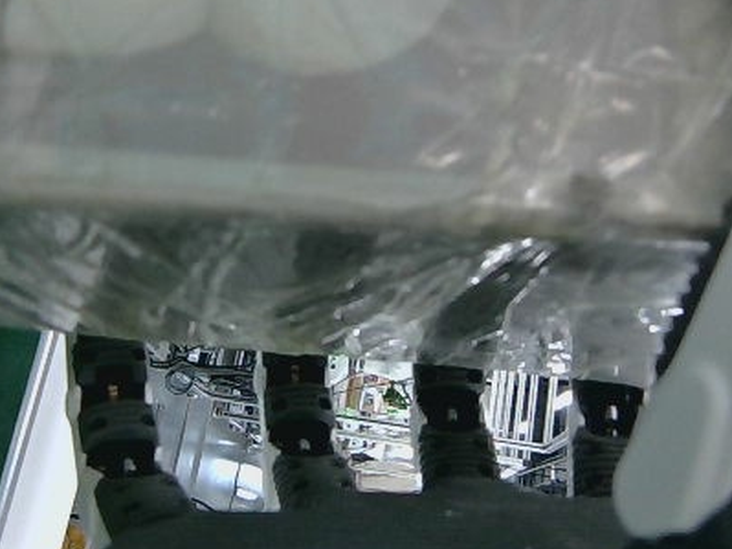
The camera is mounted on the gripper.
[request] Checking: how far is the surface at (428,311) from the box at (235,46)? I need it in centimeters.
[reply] 5.6 cm
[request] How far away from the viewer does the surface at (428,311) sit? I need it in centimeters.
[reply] 13.8 cm
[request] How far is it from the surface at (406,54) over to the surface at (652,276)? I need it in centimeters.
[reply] 4.2 cm
